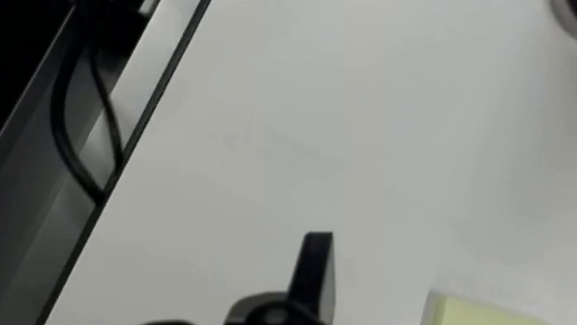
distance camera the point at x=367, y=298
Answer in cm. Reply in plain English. The distance from the camera to the point at x=367, y=298 is 32.5 cm.
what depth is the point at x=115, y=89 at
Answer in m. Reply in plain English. The point at x=115, y=89 lies at roughly 0.332 m from the camera.
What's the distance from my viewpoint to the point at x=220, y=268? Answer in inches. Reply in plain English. The range from the camera to the point at x=220, y=268 is 12.2 in.
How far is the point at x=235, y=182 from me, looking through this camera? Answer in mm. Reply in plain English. Measured from the camera, the point at x=235, y=182 is 318 mm away.
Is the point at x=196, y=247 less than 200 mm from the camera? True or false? false
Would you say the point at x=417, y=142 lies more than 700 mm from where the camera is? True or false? false
